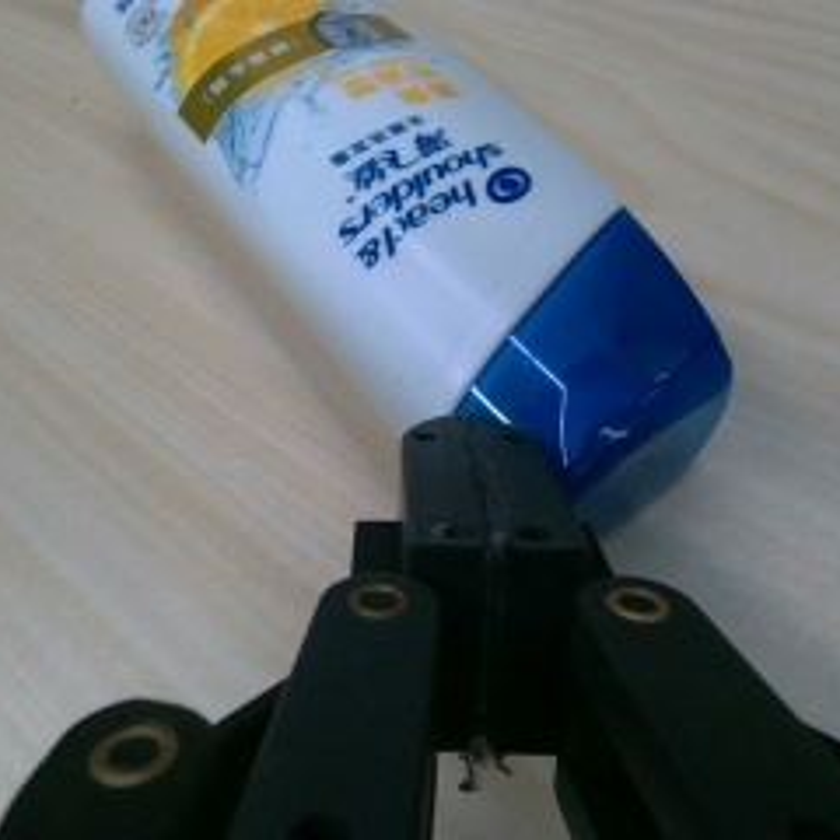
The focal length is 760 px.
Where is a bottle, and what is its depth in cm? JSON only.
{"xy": [498, 306], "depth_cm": 11.4}
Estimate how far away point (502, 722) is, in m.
0.08
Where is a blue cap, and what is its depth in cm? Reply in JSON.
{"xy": [607, 376], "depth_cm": 10.6}
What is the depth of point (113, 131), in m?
0.20
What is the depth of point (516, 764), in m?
0.09
